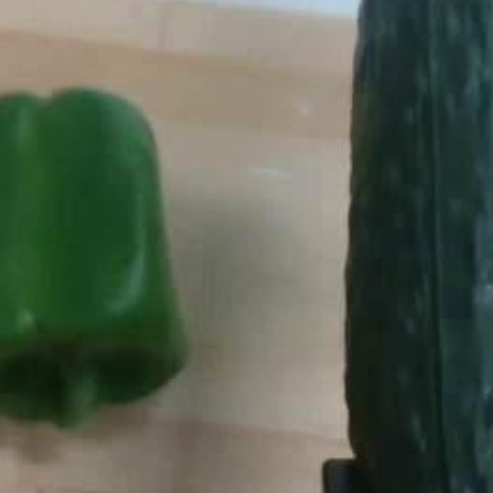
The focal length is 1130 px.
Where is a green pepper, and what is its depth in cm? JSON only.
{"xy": [51, 291], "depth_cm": 28.0}
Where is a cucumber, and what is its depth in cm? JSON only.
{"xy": [456, 383], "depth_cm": 14.7}
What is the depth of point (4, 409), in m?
0.316
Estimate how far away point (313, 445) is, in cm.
32.9
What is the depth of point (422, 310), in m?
0.150
